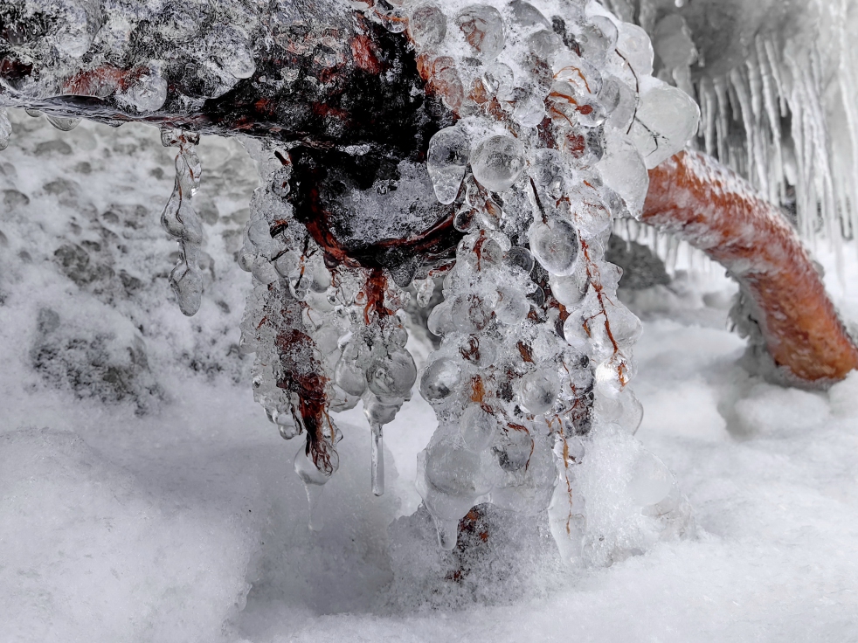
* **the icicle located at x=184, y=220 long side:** 7.9 cm
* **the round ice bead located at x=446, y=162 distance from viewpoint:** 31.9 cm
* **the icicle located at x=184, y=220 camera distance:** 39.5 cm
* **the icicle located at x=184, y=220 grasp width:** 1.6 cm
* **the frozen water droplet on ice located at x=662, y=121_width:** 2.6 cm
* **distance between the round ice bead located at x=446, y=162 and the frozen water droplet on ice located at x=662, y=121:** 11.5 cm
